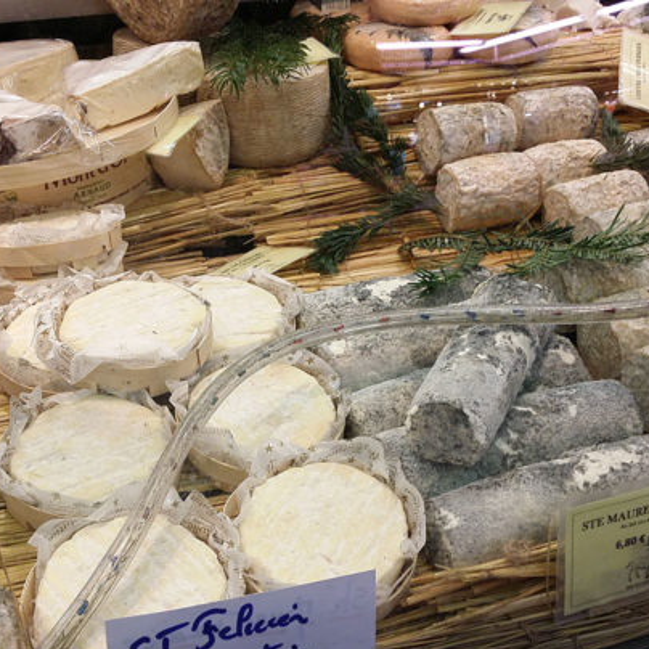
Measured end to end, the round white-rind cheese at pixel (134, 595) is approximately 9.7 cm.
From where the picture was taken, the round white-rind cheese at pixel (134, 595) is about 67.7 cm away.
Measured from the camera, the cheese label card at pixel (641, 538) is 69.0 cm away.
